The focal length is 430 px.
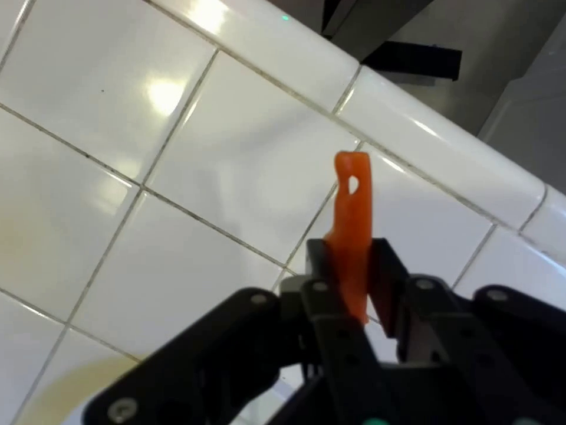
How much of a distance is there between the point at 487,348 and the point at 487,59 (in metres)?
1.322

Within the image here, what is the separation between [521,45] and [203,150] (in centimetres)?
123.7

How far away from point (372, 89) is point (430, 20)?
41.99 inches

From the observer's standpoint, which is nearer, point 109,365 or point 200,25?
point 200,25

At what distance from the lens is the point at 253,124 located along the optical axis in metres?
0.286

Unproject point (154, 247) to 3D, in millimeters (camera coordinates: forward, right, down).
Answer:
(294, -88, 24)

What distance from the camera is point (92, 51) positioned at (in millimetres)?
273

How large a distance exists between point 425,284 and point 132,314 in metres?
0.232

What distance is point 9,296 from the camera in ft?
0.962

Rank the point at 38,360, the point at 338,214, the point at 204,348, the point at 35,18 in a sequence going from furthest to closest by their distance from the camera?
the point at 38,360 > the point at 35,18 > the point at 338,214 > the point at 204,348

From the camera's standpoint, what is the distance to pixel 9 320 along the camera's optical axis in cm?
29.5

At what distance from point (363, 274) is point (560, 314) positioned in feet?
0.219

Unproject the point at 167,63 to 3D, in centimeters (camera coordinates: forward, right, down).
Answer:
(27.7, -7.4, -9.6)

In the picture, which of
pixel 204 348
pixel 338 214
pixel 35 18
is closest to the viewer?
pixel 204 348

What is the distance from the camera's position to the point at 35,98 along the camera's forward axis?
0.904 ft

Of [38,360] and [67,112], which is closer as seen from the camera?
[67,112]

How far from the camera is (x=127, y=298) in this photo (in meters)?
0.298

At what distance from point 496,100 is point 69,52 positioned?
122.8cm

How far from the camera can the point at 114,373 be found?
0.306 meters

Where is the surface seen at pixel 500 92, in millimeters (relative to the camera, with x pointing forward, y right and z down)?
(1232, 609, -335)

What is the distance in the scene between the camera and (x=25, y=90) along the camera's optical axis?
0.275 meters

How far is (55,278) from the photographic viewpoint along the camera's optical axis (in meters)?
0.293
